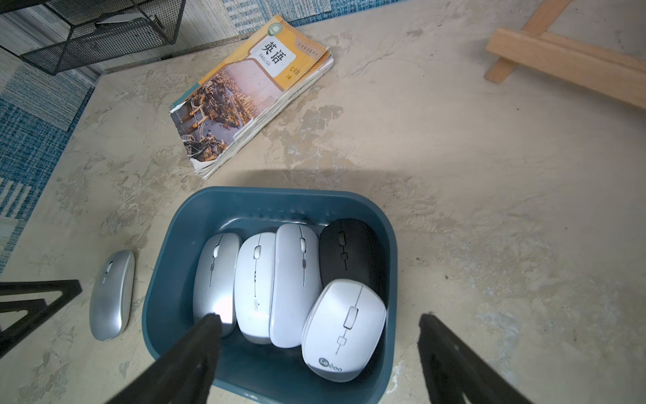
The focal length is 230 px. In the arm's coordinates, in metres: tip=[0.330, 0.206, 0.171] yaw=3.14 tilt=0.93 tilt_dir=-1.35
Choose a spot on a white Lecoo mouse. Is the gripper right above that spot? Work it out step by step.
White Lecoo mouse: at (344, 329)
Spot straight below the gripper: (354, 321)
Error right in the image ≈ -0.008 m
Error up in the image ≈ -0.006 m
Image right, in the arm's axes = (cos(yaw), sin(yaw)) = (cos(3.14), sin(3.14)) = (-1.000, 0.002)
Image up, in the arm's axes = (-sin(yaw), cos(yaw)) = (-0.002, -1.000)
Move = error right * image right + error up * image up = -0.008 * (-1.000, 0.002) + (-0.006) * (-0.002, -1.000) = (0.008, 0.006) m
New position = tip + move = (0.330, 0.206) + (0.008, 0.006) = (0.338, 0.212) m
Length of the move = sqrt(0.008^2 + 0.006^2) = 0.010 m
Lined up (within 0.02 m)? 0.010 < 0.02, so yes
